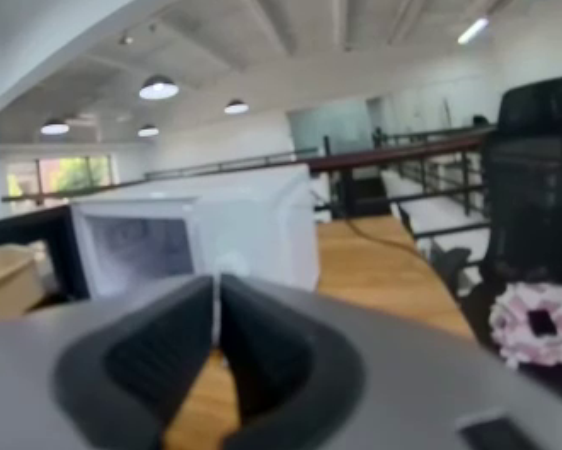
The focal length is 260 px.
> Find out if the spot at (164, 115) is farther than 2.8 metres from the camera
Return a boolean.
true
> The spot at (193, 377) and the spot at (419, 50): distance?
roughly 5.91 metres
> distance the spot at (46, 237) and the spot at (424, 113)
Around 5.62 metres, point to point.
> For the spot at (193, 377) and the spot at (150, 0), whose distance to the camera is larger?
The spot at (150, 0) is further away.
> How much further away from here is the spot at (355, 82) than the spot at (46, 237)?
I'd say 4.19 metres.
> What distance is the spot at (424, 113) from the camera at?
It's 4.49 metres away.
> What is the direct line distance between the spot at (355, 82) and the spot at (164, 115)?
I'd say 4.06 metres.
